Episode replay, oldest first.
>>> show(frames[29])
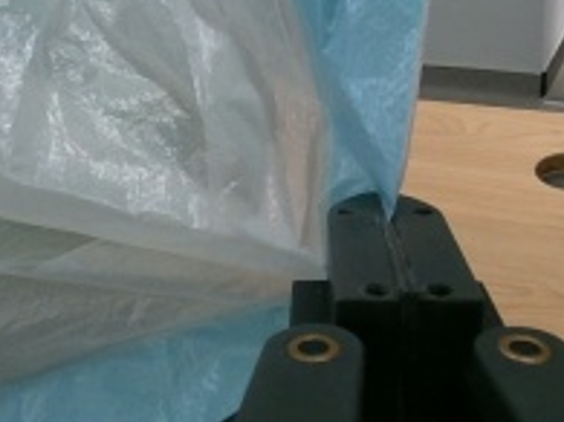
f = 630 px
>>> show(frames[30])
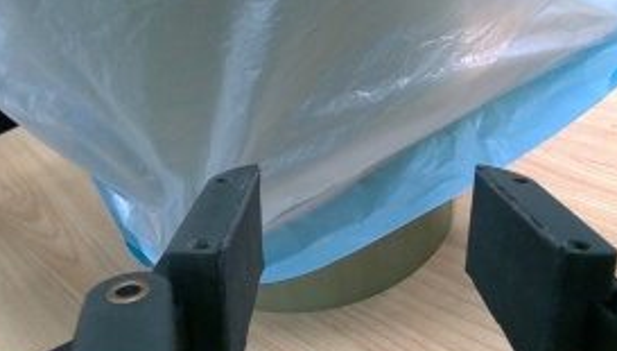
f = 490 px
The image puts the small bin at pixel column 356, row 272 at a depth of 22.6 cm.
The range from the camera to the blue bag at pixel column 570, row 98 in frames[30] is 17.9 cm.
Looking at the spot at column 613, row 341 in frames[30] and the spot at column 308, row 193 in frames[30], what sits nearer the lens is the spot at column 613, row 341 in frames[30].
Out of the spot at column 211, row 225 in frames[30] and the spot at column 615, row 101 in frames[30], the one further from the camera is the spot at column 615, row 101 in frames[30].
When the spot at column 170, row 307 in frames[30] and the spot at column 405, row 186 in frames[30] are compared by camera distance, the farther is the spot at column 405, row 186 in frames[30].
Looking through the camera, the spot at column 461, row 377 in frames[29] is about 8.0 cm away.
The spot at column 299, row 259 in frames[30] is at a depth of 17.8 cm.
